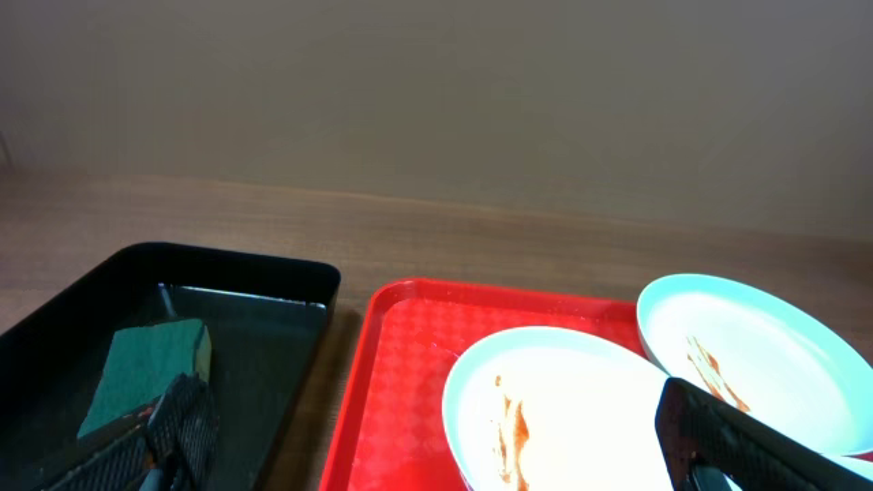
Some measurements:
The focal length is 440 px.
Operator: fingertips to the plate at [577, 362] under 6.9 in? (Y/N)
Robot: N
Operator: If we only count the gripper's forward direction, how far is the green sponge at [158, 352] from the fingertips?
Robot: About 5.9 in along the axis.
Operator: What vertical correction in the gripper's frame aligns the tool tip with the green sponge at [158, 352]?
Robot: The up/down offset of the green sponge at [158, 352] from the tool axis, in the tool frame, is 4.4 in down.
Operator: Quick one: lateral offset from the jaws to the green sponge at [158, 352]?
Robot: 7.0 in to the left to line up with the green sponge at [158, 352].
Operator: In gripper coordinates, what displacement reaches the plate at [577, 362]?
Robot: In the tool frame, the offset from the fingertips to the plate at [577, 362] is 4.3 in to the right, 6.4 in down and 8.0 in forward.
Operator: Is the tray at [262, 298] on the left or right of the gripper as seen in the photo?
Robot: Looks like left.
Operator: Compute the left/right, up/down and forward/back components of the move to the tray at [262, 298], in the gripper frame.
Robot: The fingertips will meet the tray at [262, 298] after a gripper-frame move of 6.0 in to the left, 5.4 in down and 10.0 in forward.
